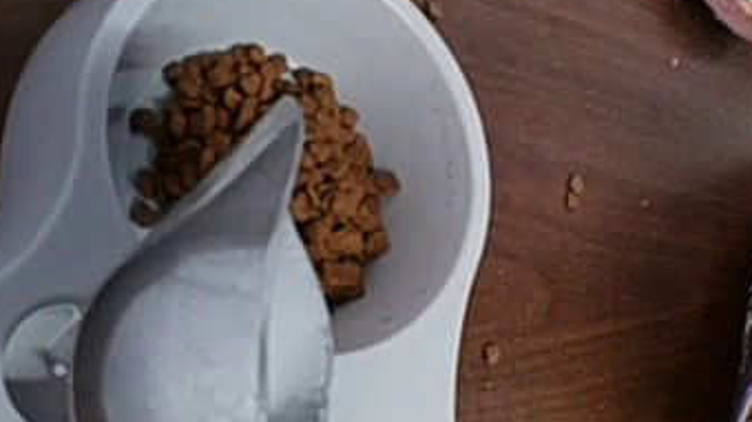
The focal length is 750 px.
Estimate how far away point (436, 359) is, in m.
0.21
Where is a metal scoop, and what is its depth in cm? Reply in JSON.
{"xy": [202, 359], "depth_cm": 9.5}
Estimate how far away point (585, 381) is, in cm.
31.2
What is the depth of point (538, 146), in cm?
33.4
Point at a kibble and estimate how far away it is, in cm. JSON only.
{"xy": [222, 89], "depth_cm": 24.6}
